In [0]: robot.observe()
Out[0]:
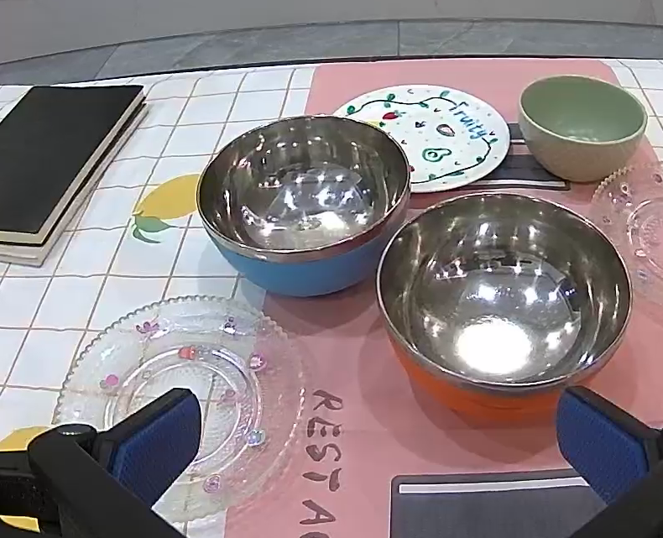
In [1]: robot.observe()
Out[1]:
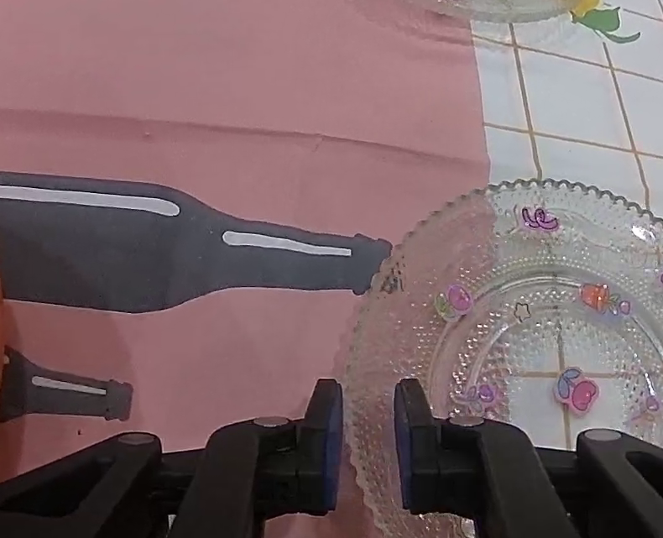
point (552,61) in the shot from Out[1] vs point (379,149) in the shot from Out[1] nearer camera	Point (379,149) in the shot from Out[1].
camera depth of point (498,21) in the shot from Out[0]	144.7 cm.
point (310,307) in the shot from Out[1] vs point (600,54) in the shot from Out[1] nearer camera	Point (310,307) in the shot from Out[1].
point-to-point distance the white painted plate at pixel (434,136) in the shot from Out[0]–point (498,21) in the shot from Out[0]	115.1 cm.
